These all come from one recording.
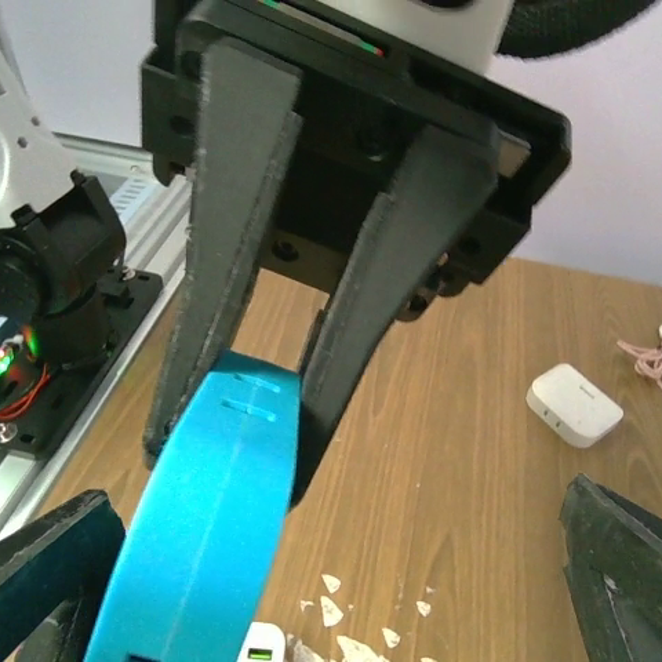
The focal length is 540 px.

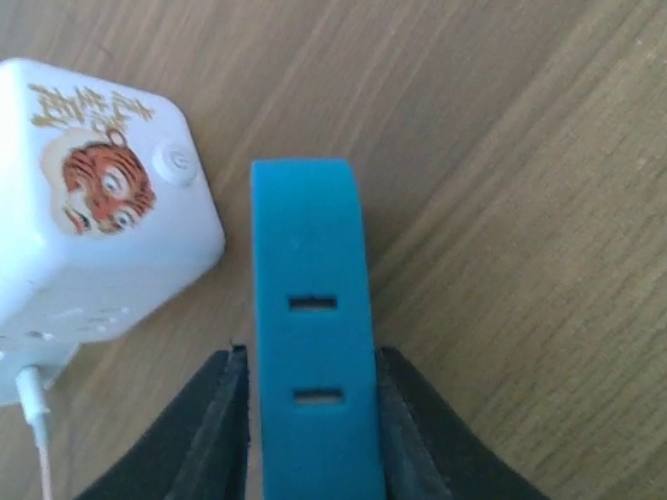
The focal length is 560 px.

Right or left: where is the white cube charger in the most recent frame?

left

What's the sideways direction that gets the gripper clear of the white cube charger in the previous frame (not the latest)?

left

